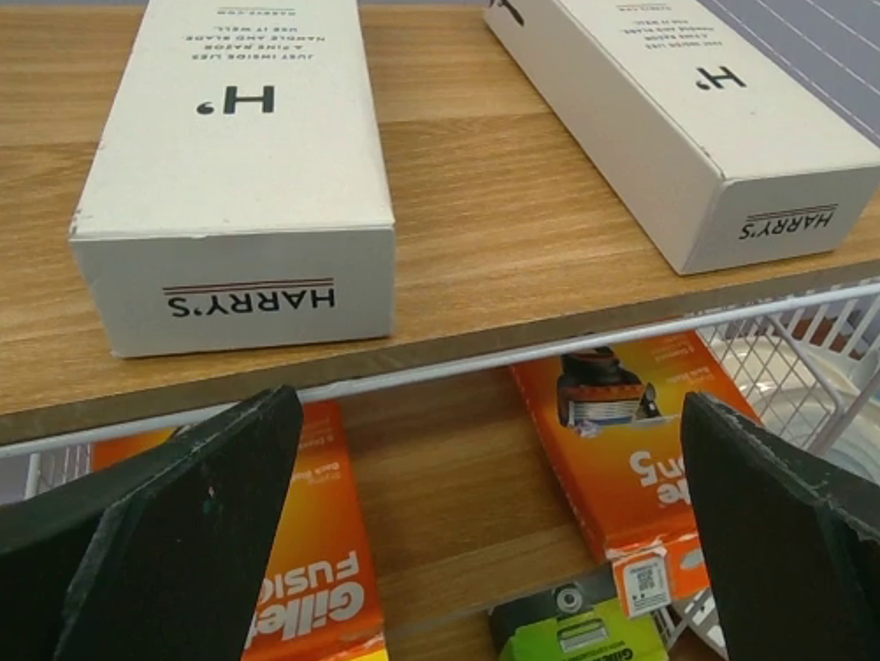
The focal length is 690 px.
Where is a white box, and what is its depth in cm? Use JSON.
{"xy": [230, 227], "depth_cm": 12.2}
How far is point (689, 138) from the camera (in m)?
0.172
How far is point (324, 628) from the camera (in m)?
0.240
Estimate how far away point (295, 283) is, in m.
0.133
